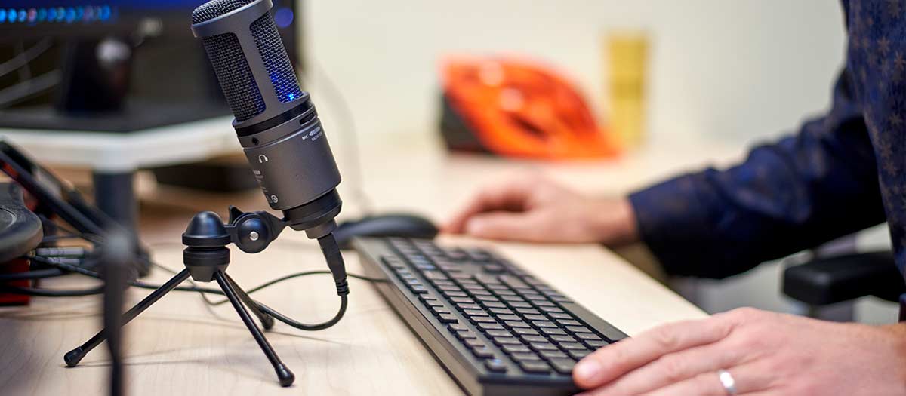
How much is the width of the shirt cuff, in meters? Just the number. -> 0.10
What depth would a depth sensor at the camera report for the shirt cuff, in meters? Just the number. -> 1.27
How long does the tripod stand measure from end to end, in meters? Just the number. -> 0.19
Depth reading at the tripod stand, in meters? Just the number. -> 0.92
